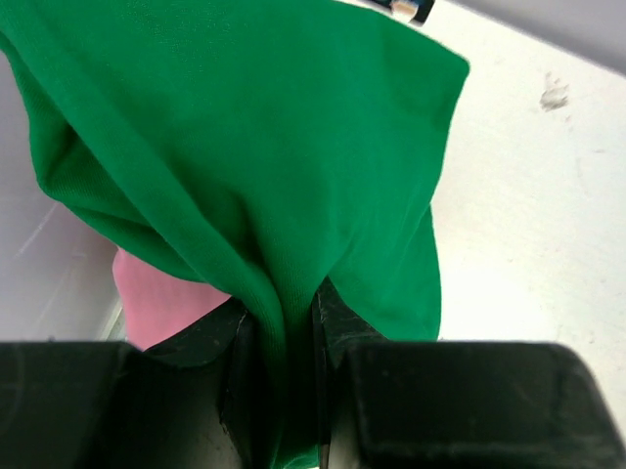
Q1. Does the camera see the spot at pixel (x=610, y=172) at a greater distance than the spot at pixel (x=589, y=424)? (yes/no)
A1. yes

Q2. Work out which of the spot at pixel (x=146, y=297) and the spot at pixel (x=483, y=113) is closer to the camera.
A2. spot at pixel (x=146, y=297)

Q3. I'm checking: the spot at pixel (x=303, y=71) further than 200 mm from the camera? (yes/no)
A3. no

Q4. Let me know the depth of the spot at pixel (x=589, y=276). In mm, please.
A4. 374

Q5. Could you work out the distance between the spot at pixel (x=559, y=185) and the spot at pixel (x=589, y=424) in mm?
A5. 426

